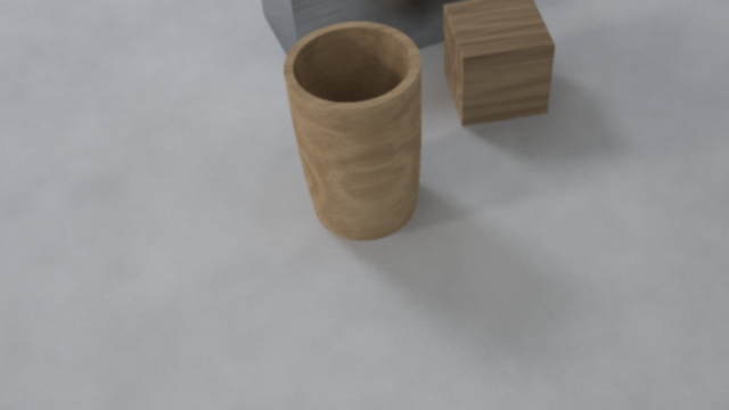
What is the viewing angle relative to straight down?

About 42 deg.

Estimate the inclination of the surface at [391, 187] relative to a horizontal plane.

About 87 deg.

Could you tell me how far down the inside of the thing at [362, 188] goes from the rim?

About 2.8 in.

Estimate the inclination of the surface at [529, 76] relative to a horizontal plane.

About 90 deg.

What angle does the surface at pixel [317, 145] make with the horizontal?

About 89 deg.

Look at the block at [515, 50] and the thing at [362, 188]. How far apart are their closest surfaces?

About 1.4 in.

